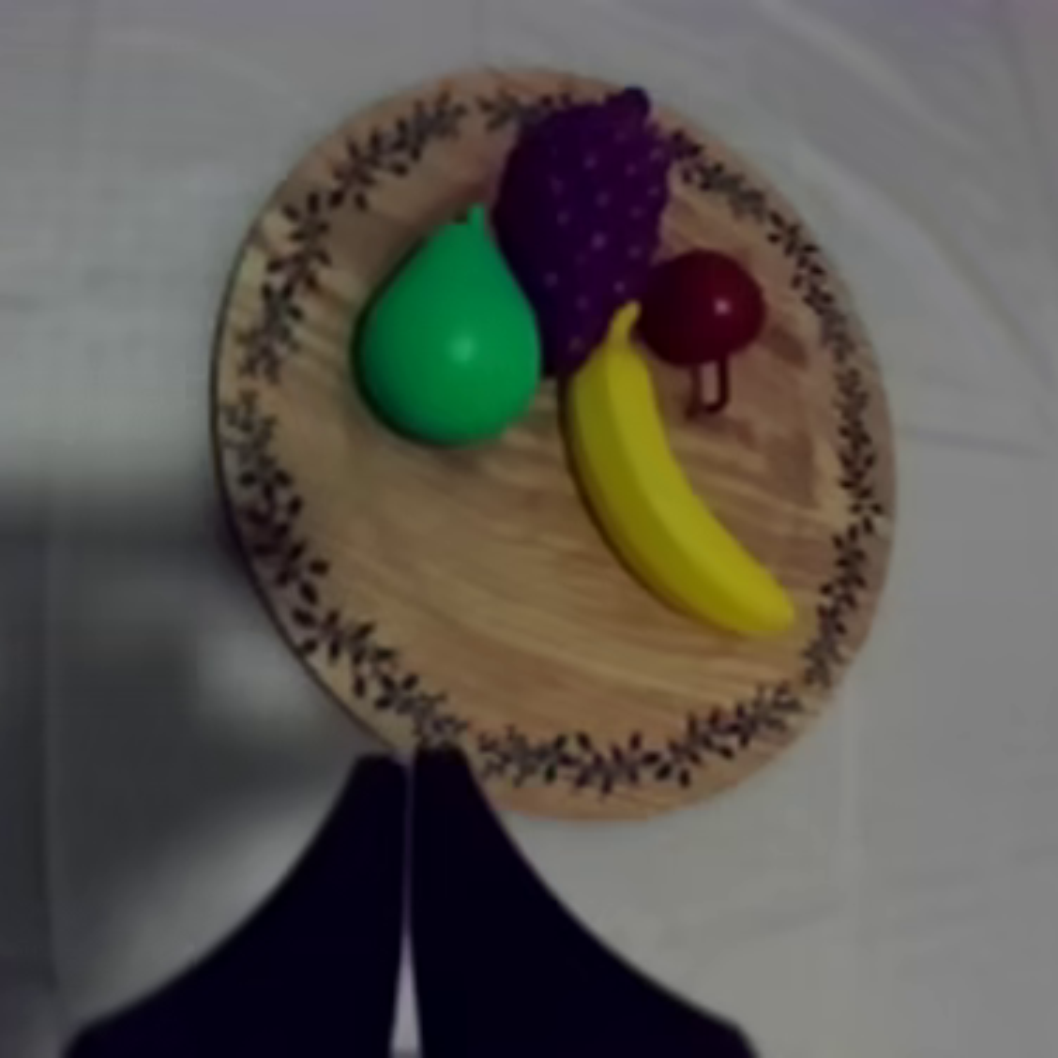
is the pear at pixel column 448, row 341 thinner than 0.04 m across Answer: No.
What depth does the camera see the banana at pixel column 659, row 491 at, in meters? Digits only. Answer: 0.397
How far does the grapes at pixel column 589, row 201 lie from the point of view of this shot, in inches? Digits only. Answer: 15.4
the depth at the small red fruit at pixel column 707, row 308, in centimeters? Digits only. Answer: 41.9
